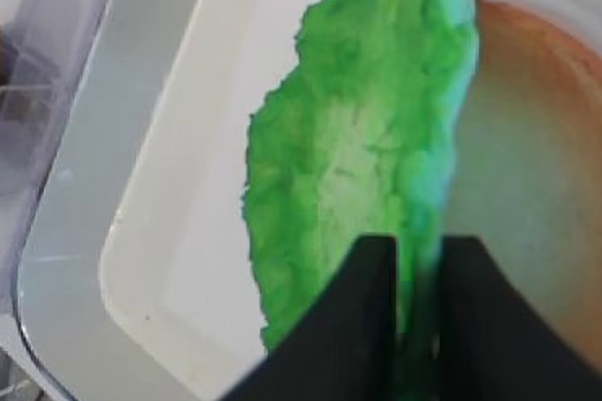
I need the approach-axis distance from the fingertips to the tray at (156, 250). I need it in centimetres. 12.2 centimetres
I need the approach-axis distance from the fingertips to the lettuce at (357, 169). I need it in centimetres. 1.9 centimetres
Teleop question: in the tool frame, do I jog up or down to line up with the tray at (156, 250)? down
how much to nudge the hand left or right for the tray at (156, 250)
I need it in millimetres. left: 84 millimetres
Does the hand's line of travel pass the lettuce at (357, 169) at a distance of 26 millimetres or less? yes
